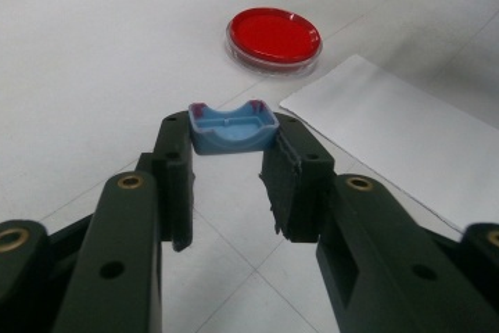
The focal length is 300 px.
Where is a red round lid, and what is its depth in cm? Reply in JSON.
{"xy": [273, 35], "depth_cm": 25.1}
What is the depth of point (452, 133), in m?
0.217
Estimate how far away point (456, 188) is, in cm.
18.8
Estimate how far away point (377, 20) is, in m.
0.306
